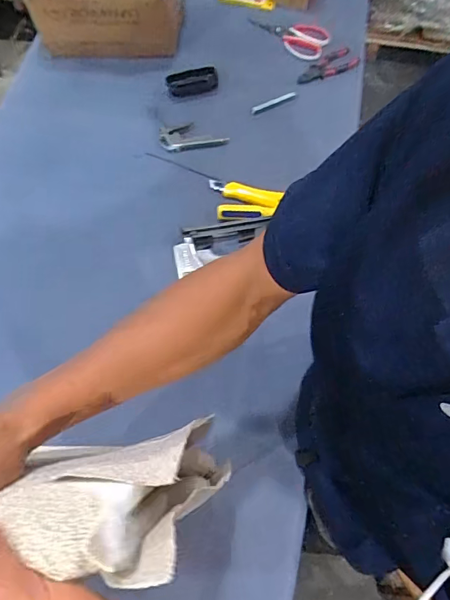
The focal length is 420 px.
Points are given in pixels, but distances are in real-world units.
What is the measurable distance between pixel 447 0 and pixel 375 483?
185.3 centimetres

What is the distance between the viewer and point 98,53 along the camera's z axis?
3.092 ft

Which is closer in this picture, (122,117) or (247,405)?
(247,405)

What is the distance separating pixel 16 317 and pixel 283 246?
23.10 inches

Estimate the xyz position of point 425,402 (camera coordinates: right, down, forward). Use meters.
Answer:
(0.177, 0.091, 0.375)

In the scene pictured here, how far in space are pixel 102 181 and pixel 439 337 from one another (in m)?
0.69

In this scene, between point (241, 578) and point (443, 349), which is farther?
point (241, 578)

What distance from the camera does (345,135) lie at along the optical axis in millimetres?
986

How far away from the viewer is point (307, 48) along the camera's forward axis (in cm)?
93.2

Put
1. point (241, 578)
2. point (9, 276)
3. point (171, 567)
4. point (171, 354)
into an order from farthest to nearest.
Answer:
1. point (9, 276)
2. point (241, 578)
3. point (171, 354)
4. point (171, 567)

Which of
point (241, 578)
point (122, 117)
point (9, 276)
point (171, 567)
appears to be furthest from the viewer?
point (122, 117)

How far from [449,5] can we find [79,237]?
168.3 cm

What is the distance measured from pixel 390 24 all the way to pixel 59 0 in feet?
4.41

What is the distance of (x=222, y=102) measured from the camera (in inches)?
35.67

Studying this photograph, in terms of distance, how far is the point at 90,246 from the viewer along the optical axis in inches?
30.35

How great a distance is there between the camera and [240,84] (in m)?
0.90

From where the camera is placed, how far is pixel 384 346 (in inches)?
14.97

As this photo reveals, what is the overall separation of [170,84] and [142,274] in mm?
435

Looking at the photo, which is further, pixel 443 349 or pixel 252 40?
pixel 252 40

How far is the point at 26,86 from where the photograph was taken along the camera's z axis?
0.83 metres

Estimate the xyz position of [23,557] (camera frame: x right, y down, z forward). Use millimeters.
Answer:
(-101, 129, 212)

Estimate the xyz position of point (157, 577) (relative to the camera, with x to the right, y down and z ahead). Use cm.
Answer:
(-3.7, 15.3, 23.4)

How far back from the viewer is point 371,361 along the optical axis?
0.39 meters
